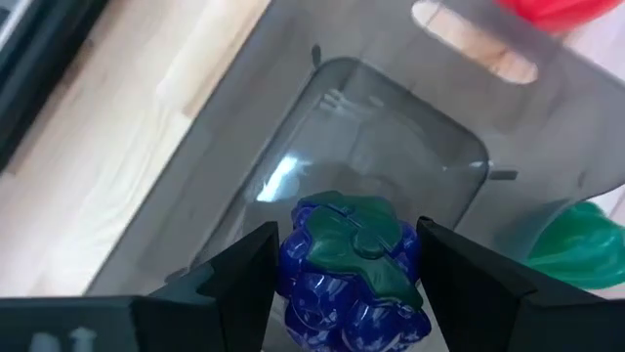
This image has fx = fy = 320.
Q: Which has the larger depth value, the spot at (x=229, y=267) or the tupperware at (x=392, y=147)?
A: Of the spot at (x=229, y=267) and the tupperware at (x=392, y=147), the more remote from the camera is the tupperware at (x=392, y=147).
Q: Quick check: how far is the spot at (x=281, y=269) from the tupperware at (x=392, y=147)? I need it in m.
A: The spot at (x=281, y=269) and the tupperware at (x=392, y=147) are 0.121 metres apart.
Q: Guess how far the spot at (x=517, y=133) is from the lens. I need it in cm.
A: From the lens, the spot at (x=517, y=133) is about 18.8 centimetres away.
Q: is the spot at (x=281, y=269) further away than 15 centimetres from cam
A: No.
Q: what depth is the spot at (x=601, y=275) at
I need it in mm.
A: Seen from the camera, the spot at (x=601, y=275) lies at a depth of 145 millimetres.
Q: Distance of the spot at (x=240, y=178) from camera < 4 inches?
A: No.
